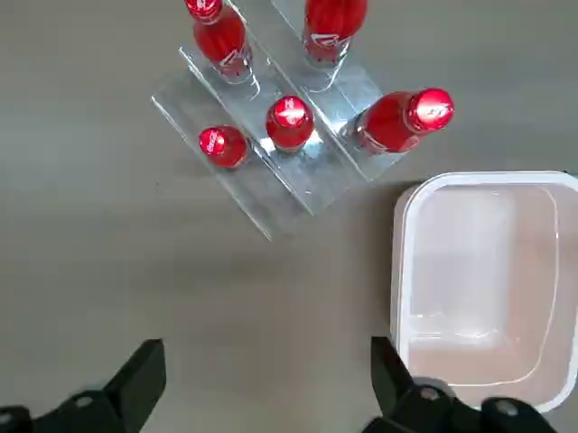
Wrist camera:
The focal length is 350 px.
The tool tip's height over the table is 41.7 centimeters.
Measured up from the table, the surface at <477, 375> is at 7.1 centimeters.
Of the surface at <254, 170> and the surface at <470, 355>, the surface at <254, 170> is lower.
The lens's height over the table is 56.1 centimeters.
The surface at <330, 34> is 25.0 centimeters above the table.
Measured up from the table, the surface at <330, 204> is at 1.5 centimeters.
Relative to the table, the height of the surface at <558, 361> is 12.0 centimeters.
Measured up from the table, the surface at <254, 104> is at 2.8 centimeters.
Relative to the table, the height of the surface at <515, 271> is 2.1 centimeters.
